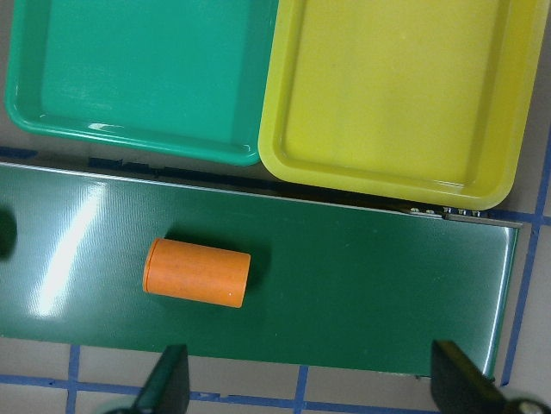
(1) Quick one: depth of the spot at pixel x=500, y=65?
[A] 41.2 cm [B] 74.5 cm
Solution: [A] 41.2 cm
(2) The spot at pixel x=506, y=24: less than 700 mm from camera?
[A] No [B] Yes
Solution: [B] Yes
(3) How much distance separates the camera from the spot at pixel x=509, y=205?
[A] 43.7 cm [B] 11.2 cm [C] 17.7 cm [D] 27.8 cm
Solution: [A] 43.7 cm
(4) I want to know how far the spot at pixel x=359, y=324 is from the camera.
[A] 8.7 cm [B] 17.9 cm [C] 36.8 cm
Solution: [C] 36.8 cm
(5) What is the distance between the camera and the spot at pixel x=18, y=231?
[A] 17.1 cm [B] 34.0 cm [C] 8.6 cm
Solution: [B] 34.0 cm
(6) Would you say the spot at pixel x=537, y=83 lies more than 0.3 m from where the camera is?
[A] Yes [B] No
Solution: [A] Yes
